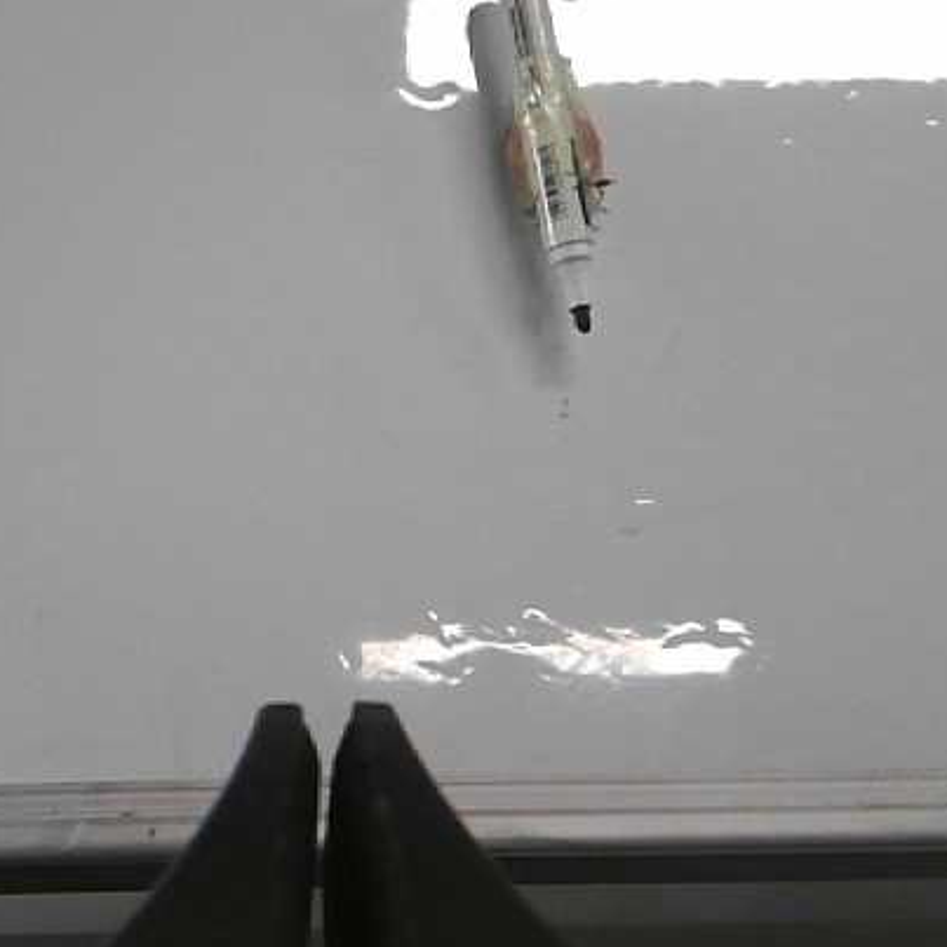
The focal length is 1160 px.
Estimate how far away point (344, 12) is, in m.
0.38
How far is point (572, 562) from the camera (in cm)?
33.8
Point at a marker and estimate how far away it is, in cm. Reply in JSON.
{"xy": [555, 146], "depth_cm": 34.5}
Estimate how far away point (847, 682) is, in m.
0.33
